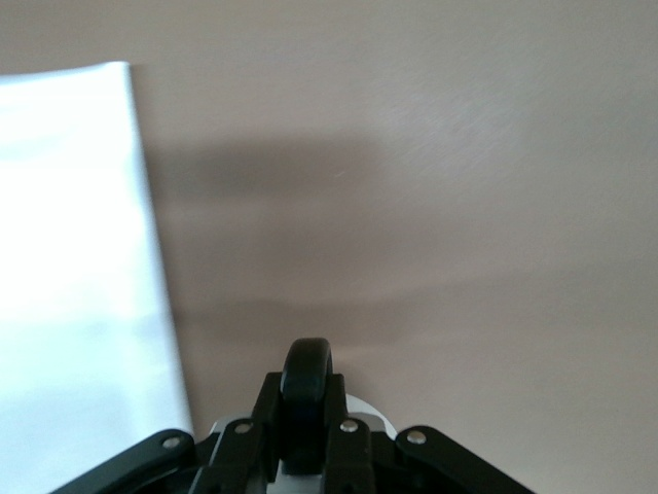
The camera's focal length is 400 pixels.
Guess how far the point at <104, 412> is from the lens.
Roughly 10.1 in from the viewpoint.
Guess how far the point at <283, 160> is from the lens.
Roughly 8.5 in from the viewpoint.
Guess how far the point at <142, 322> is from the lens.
Roughly 9.5 in from the viewpoint.
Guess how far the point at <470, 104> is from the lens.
Roughly 8.1 in from the viewpoint.
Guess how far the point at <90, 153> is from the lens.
Roughly 8.6 in from the viewpoint.
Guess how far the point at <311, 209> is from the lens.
Roughly 8.7 in from the viewpoint.
